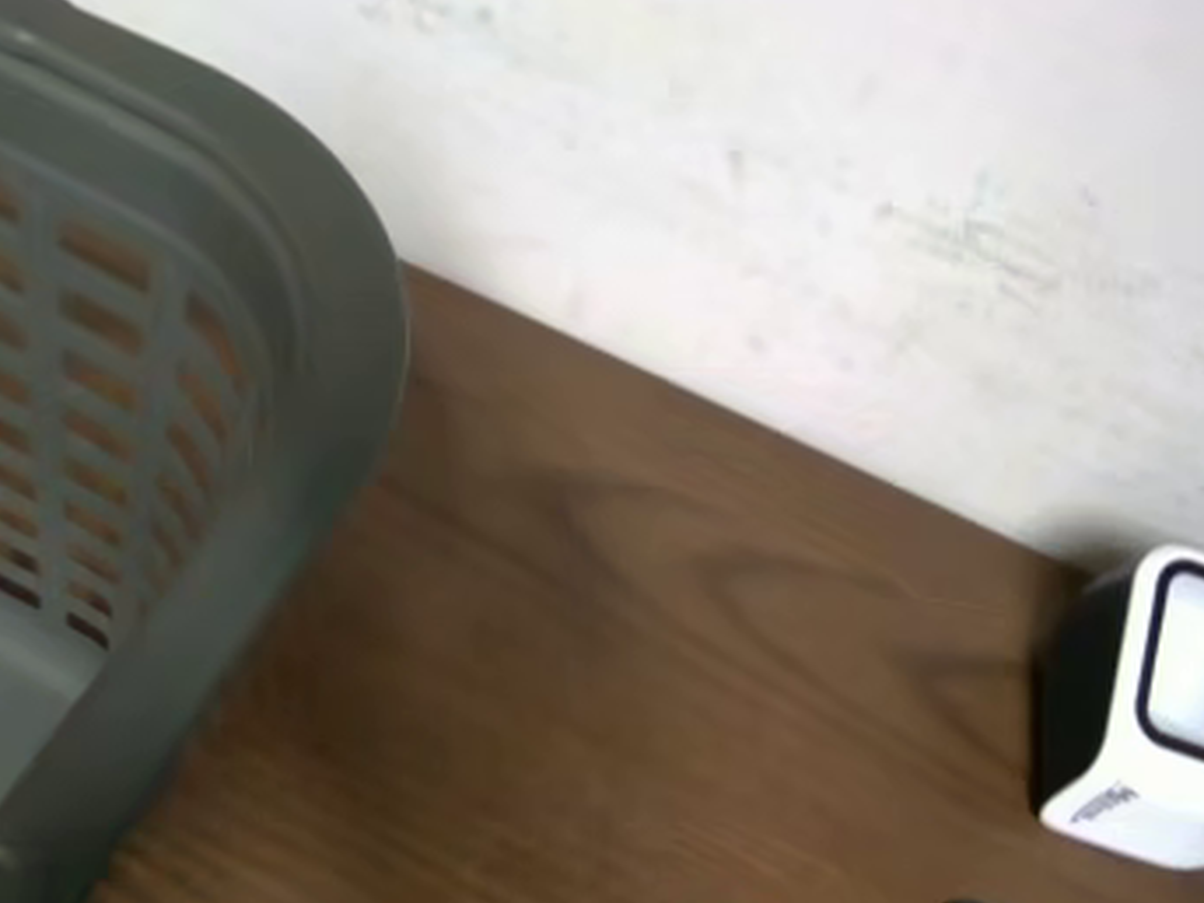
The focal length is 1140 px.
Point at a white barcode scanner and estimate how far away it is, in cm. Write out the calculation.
Location: (1170, 677)
Endpoints: (1147, 860), (1191, 552)
Size in pixels = sqrt((1191 - 1147)^2 + (860 - 552)^2) = 311 px
True size ≈ 14.1 cm
Depth = focal length * true size / size in pixels = 1140 * 14.1 / 311 = 51.7 cm
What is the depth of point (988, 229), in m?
0.47
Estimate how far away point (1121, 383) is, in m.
0.51
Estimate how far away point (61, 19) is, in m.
0.24
